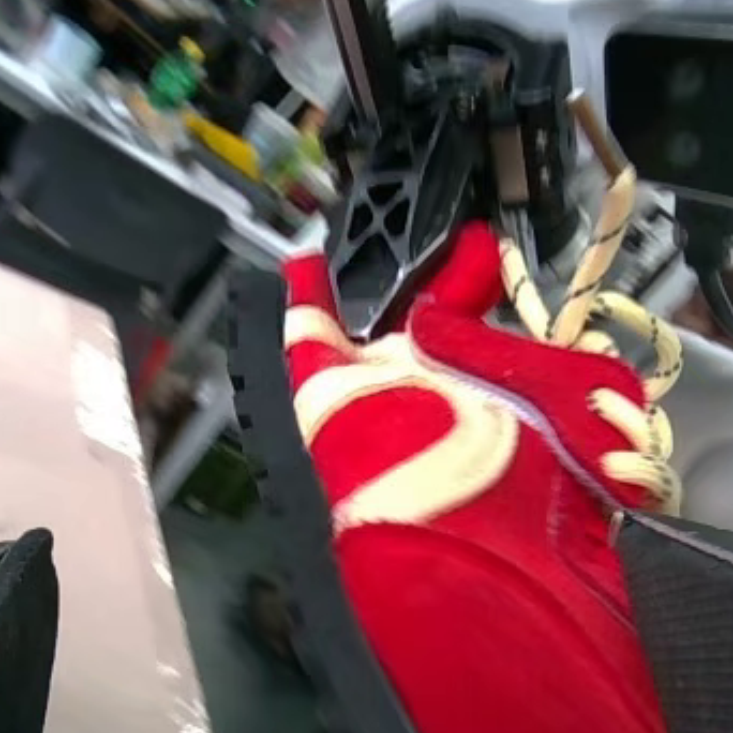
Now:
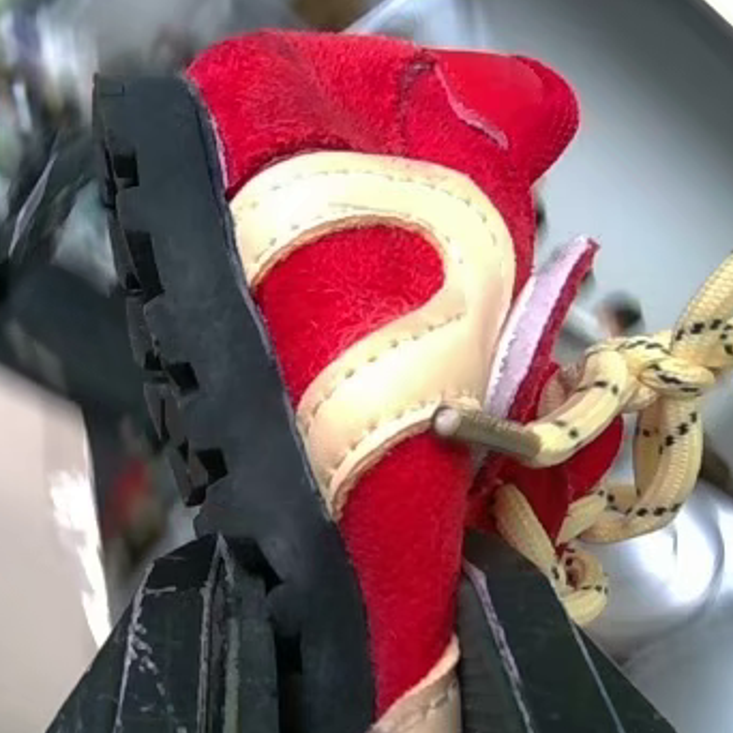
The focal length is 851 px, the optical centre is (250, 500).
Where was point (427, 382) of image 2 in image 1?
moved
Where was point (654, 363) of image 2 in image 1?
moved
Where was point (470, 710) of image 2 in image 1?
on the gripper
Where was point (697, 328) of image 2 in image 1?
moved
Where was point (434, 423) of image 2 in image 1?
moved
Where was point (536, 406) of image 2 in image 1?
on the gripper
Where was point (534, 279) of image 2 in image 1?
moved
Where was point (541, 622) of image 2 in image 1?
on the gripper
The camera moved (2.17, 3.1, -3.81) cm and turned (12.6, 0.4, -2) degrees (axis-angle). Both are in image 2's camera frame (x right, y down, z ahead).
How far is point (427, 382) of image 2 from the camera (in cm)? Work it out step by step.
Same point in image 1: it moved, so can't triangulate
Estimated depth ~ 8.5 cm
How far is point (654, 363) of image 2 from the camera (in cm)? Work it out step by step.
Same point in image 1: it moved, so can't triangulate
Estimated depth ~ 10.4 cm
